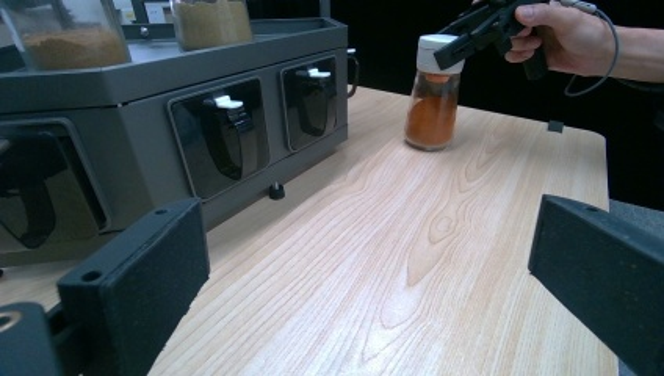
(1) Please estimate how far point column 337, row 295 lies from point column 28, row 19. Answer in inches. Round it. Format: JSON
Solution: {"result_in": 9}
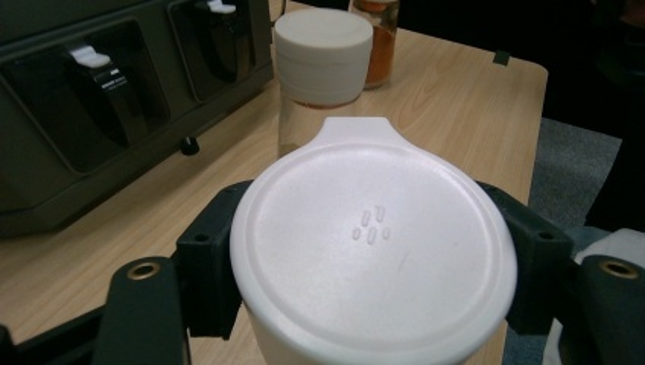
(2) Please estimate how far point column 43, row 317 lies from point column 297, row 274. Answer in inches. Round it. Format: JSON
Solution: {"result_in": 9}
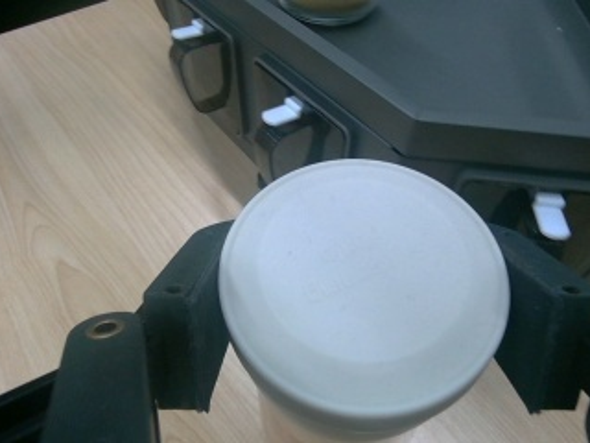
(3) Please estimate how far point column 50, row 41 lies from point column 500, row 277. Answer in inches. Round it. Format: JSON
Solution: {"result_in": 25}
